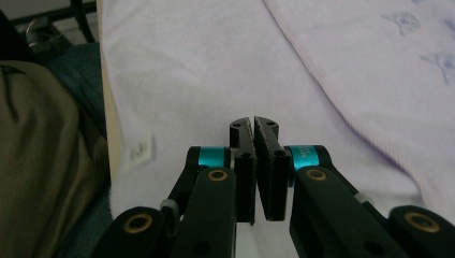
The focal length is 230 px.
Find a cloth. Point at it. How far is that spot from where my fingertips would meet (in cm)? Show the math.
Where the fingertips would meet: pixel (245, 146), depth ~ 11.2 cm
Cloth: pixel (207, 67), depth ~ 20.1 cm
Forward = object depth - fingertip depth = 20.1 - 11.2 = 8.9 cm
Right of the fingertips ~ -2.5 cm
Down from the fingertips ~ -6.2 cm
Straight-line distance = sqrt(forward**2 + right**2 + down**2) = sqrt(8.9**2 + (-2.5)**2 + (-6.2)**2) = 11.1 cm
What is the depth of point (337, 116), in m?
0.168
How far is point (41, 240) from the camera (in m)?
0.211
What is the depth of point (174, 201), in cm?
7.1
